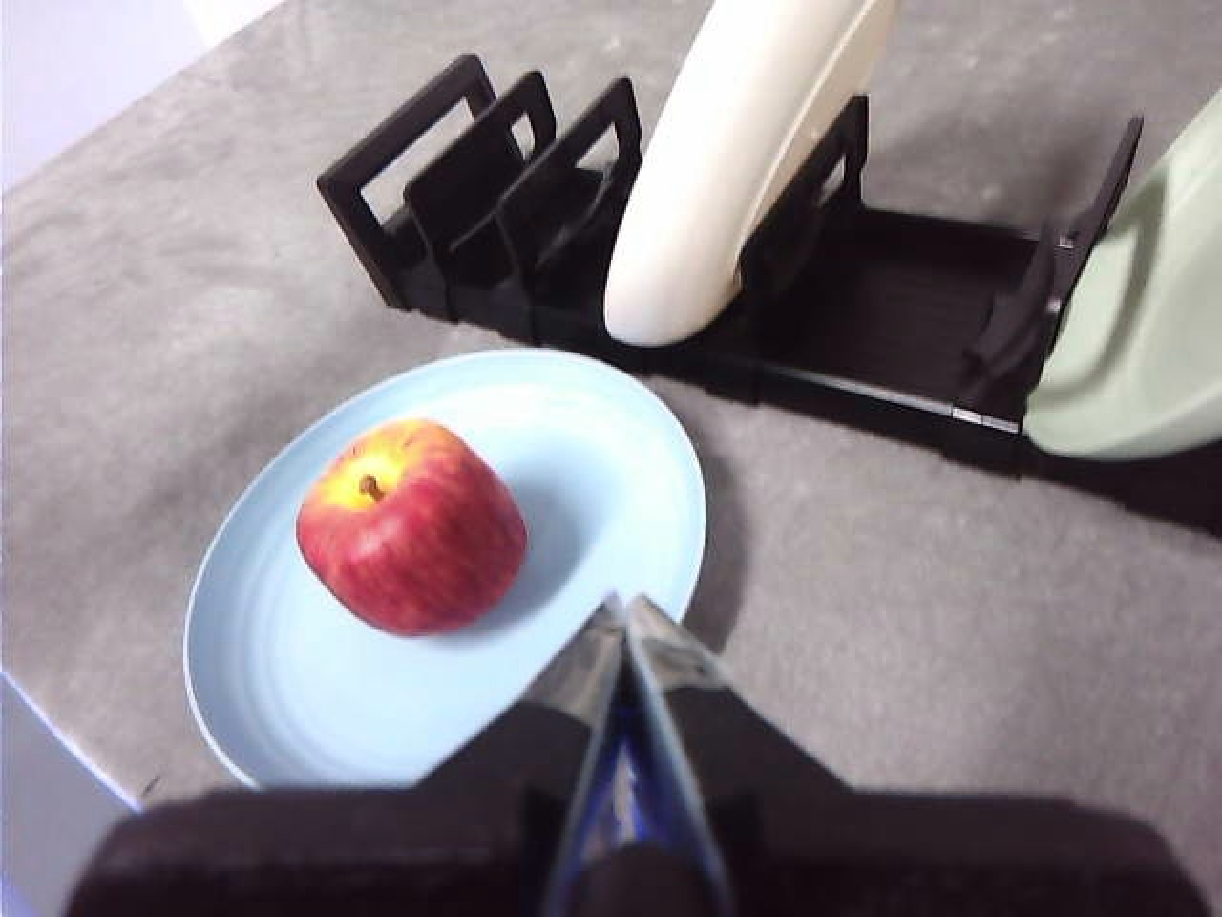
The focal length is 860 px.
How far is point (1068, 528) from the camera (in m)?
0.291
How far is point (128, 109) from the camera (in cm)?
74.7
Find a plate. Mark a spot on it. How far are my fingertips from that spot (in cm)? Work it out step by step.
Where the fingertips would meet: at (625, 622), depth ≈ 13.4 cm
Plate: at (575, 480), depth ≈ 34.6 cm
Forward = object depth − fingertip depth = 34.6 − 13.4 = 21.2 cm
Right of the fingertips ≈ -2.0 cm
Down from the fingertips ≈ -1.6 cm
Straight-line distance = √(forward² + right² + down²) = √(21.2² + (-2.0)² + (-1.6)²) = 21.4 cm
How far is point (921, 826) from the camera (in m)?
0.056
